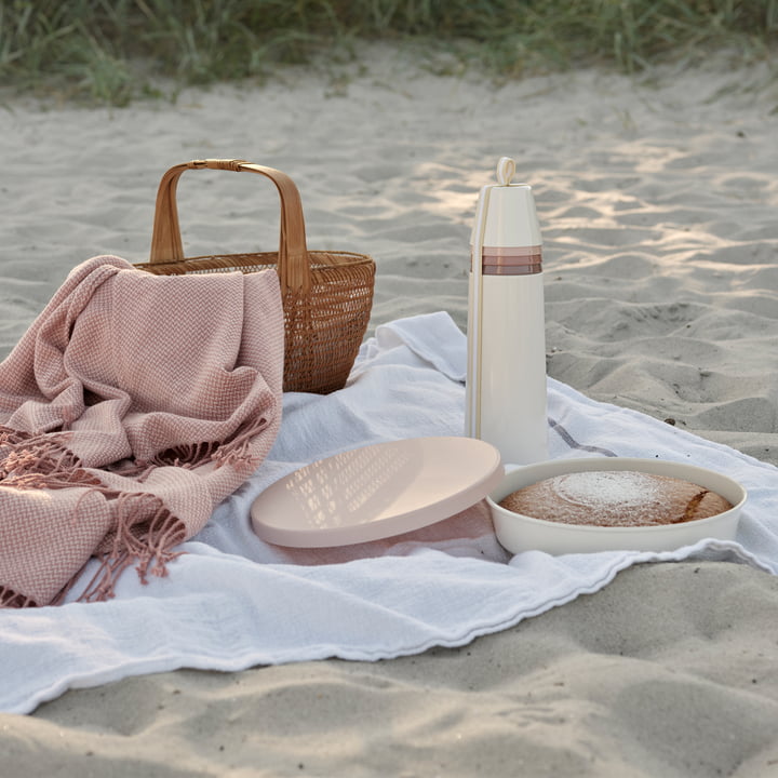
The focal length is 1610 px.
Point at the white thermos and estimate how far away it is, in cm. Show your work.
Position in the image: (508, 323)
Edges: (504, 157), (510, 461)
Apparent size = sqrt((510 - 504)**2 + (461 - 157)**2) = 304 px
True size ~ 31.3 cm
Depth = focal length * true size / apparent size = 1610 * 31.3 / 304 = 165.8 cm
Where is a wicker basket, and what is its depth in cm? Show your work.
Position in the image: (302, 279)
Edges: (165, 175), (358, 348)
Apparent size = sqrt((358 - 165)**2 + (348 - 175)**2) = 259 px
True size ~ 29.5 cm
Depth = focal length * true size / apparent size = 1610 * 29.5 / 259 = 183.4 cm
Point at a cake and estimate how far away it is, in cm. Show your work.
Position in the image: (616, 498)
Edges: (504, 498), (730, 505)
Apparent size = sqrt((730 - 504)**2 + (505 - 498)**2) = 226 px
True size ~ 21.1 cm
Depth = focal length * true size / apparent size = 1610 * 21.1 / 226 = 150.3 cm
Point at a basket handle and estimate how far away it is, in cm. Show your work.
Position in the image: (289, 220)
Edges: (157, 201), (305, 239)
Apparent size = sqrt((305 - 157)**2 + (239 - 201)**2) = 153 px
True size ~ 16.8 cm
Depth = focal length * true size / apparent size = 1610 * 16.8 / 153 = 176.8 cm
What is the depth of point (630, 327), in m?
2.182
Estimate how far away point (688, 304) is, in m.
2.255
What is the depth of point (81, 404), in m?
1.682
